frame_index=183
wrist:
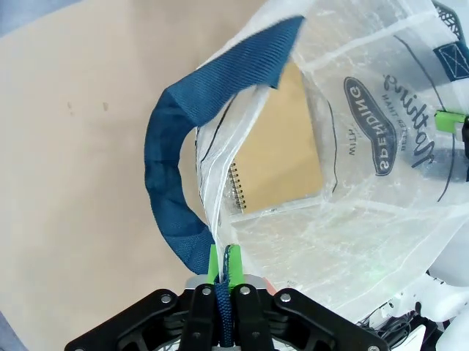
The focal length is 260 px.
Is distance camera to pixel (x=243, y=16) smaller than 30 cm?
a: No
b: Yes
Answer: a
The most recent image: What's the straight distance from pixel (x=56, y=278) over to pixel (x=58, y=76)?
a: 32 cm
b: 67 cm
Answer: a
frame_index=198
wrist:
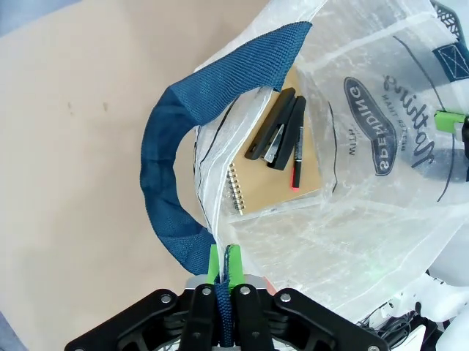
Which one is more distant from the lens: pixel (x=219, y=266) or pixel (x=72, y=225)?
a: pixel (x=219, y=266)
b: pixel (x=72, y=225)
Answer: b
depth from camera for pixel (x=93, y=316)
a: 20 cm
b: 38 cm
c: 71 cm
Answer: b
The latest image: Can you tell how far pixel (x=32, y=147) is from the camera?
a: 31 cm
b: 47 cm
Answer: a
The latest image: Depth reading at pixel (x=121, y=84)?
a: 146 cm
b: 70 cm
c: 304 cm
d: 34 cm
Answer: d
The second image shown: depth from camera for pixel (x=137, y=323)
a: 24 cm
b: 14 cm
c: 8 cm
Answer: c
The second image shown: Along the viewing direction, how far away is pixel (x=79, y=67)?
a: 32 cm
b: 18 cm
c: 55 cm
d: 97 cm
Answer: a
